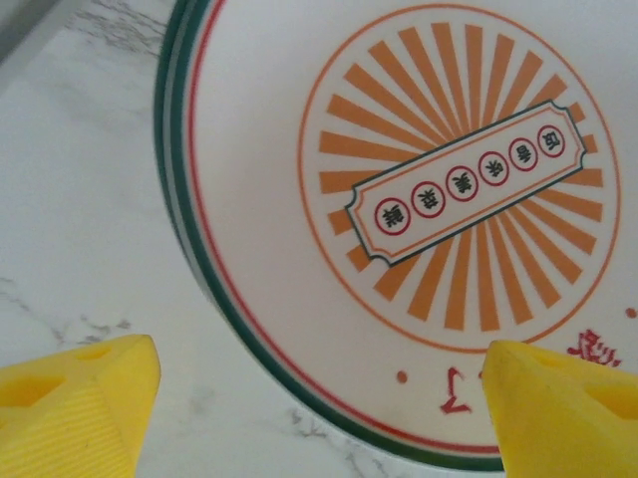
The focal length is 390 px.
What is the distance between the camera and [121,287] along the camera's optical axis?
5.11 inches

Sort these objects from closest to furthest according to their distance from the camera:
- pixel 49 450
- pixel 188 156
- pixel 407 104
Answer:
1. pixel 49 450
2. pixel 188 156
3. pixel 407 104

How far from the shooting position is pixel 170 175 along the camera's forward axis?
0.103 meters

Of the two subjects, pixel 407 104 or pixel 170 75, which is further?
pixel 407 104

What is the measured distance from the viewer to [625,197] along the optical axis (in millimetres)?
137

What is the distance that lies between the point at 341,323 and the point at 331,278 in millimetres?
13

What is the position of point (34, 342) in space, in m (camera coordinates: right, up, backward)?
(-0.091, -0.034, -0.124)

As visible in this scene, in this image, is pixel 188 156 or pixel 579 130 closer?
pixel 188 156

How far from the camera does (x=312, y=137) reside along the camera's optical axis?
0.119 meters

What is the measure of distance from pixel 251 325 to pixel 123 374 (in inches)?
1.32

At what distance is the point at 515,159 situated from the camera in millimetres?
133

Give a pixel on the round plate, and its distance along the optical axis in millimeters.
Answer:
(419, 199), 125 millimeters

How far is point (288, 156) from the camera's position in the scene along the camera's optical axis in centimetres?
11.6

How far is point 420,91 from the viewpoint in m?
0.129

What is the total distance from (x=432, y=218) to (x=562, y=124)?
0.204 feet

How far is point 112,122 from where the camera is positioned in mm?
135

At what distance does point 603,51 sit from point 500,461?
14.4cm

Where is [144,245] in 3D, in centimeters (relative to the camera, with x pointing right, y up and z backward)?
(-5.9, -0.3, -13.3)

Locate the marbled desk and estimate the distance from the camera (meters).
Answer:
(80, 250), 0.129 meters
